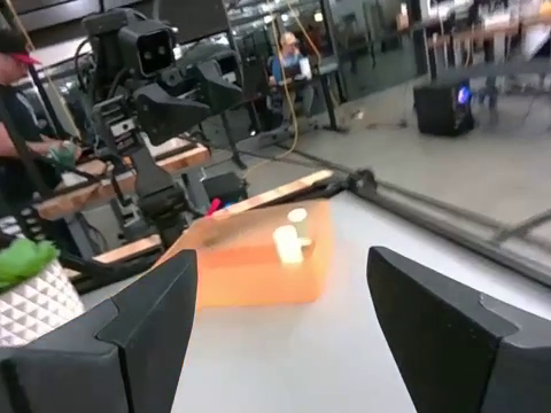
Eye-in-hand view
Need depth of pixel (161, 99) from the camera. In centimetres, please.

Approximately 36.2 centimeters

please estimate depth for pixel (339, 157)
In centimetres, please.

Approximately 344.8 centimeters

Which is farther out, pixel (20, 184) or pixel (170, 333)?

Pixel (20, 184)

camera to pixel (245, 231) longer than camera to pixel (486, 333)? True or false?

True

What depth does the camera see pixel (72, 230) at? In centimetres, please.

Approximately 161.4 centimeters

